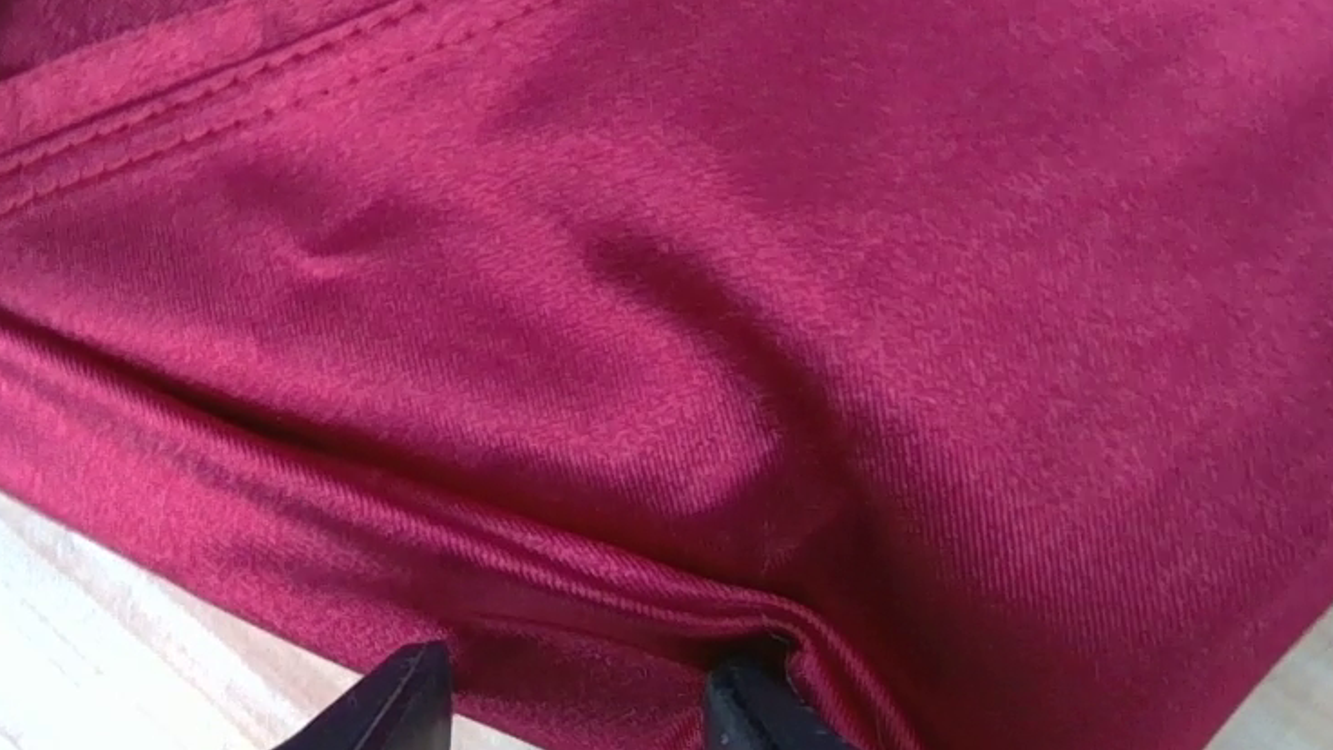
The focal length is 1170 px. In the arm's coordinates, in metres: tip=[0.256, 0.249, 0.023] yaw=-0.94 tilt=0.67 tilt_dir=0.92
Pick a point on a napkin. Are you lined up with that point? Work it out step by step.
Napkin: pixel (806, 249)
Going straight down, the gripper lands at: (590, 668)
Gap right in the picture ≈ 0.026 m
Gap up in the picture ≈ 0.053 m
Picture right, in the arm's axes = (cos(yaw), sin(yaw)) = (cos(-0.94), sin(-0.94)) = (0.590, -0.808)
Picture up, in the arm's axes = (-sin(yaw), cos(yaw)) = (0.808, 0.590)
Move = gap right × picture right + gap up × picture up = 0.026 × (0.590, -0.808) + 0.053 × (0.808, 0.590) = (0.058, 0.010) m
New position = tip + move = (0.256, 0.249) + (0.058, 0.010) = (0.314, 0.259) m
Distance to move = √(0.058² + 0.010²) = 0.059 m
Lined up (within 0.02 m)? 0.059 ≥ 0.02, so no
